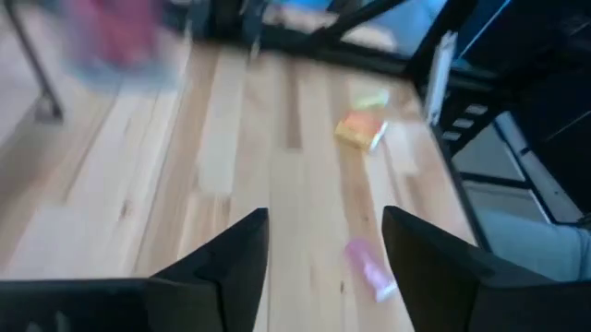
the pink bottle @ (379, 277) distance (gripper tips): 9.8 inches
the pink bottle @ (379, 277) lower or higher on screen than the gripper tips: lower
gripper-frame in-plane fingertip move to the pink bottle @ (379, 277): 3.0 inches to the right, 6.6 inches down
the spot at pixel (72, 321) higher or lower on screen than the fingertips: lower
